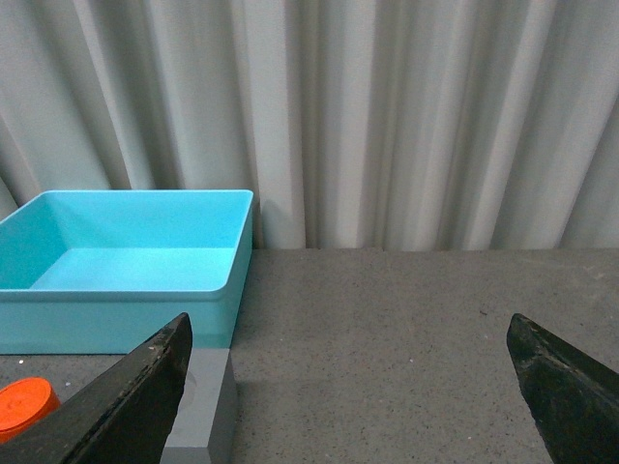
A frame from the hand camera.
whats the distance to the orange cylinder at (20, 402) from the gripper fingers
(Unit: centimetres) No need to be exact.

approximately 32 cm

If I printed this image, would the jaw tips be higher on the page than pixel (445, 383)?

yes

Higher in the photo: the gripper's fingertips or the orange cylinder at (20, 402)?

the gripper's fingertips

